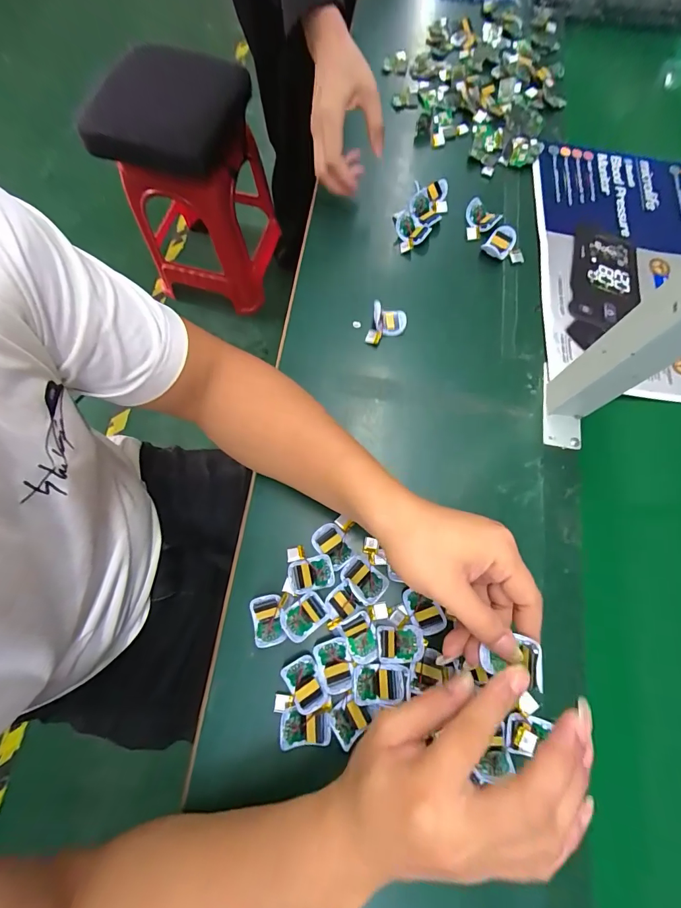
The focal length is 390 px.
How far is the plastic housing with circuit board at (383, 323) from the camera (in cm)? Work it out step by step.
Edges: (379, 300), (368, 344)
Real size ≈ 5.2 cm
Size in the image = sqrt((379 - 368)^2 + (344 - 300)^2) = 45 px
Distance = focal length * real size / size in the image = 390 * 5.2 / 45 = 45.1 cm
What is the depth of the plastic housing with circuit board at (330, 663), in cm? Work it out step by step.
Edges: (324, 640), (341, 693)
Real size ≈ 4.9 cm
Size in the image = sqrt((341 - 324)^2 + (693 - 640)^2) = 56 px
Distance = focal length * real size / size in the image = 390 * 4.9 / 56 = 34.1 cm
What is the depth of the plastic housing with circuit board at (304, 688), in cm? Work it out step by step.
Edges: (294, 659), (315, 710)
Real size ≈ 4.8 cm
Size in the image = sqrt((315 - 294)^2 + (710 - 659)^2) = 55 px
Distance = focal length * real size / size in the image = 390 * 4.8 / 55 = 34.0 cm
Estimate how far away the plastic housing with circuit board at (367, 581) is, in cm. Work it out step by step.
Edges: (343, 566), (380, 598)
Real size ≈ 4.5 cm
Size in the image = sqrt((380 - 343)^2 + (598 - 566)^2) = 49 px
Distance = focal length * real size / size in the image = 390 * 4.5 / 49 = 35.8 cm
